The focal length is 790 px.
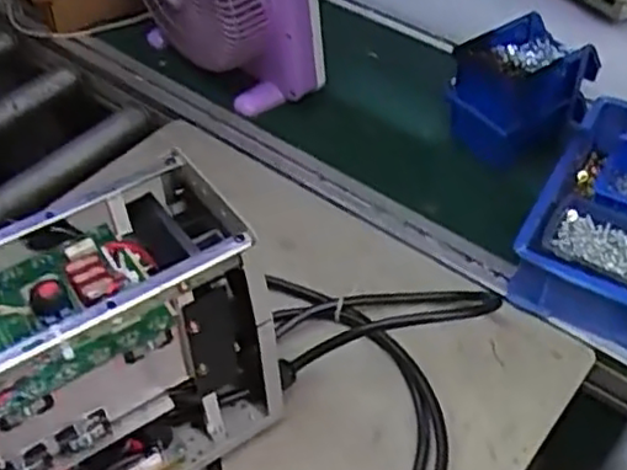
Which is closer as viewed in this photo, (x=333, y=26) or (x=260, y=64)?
(x=260, y=64)

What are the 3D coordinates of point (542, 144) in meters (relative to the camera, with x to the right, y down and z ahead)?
(0.293, -0.116, 0.998)

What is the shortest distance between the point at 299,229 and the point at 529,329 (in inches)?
10.83

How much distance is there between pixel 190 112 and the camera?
42.33 inches

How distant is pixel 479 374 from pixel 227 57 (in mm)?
515

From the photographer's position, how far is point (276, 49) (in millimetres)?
959

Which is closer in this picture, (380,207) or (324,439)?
(324,439)

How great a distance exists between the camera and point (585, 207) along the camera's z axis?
2.778 feet

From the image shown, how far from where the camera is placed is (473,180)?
1044mm

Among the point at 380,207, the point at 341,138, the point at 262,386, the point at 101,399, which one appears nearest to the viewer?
the point at 101,399

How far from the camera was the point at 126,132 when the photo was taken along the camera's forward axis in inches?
41.18

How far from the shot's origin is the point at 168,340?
599 millimetres

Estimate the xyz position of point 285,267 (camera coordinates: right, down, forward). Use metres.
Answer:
(-0.030, 0.035, 0.868)

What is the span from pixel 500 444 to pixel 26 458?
0.400 meters

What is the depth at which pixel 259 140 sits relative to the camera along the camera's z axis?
998 millimetres

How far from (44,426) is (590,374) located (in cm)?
51.1

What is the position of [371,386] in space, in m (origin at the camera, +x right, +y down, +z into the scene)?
(0.057, 0.147, 0.774)

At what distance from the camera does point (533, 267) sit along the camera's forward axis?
2.592 feet

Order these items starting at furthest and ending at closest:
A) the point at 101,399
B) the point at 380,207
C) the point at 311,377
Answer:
the point at 380,207 > the point at 311,377 > the point at 101,399

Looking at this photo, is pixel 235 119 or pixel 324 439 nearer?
pixel 324 439

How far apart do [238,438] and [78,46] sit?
2.173 feet

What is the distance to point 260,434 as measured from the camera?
731 millimetres

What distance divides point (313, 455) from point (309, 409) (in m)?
0.048
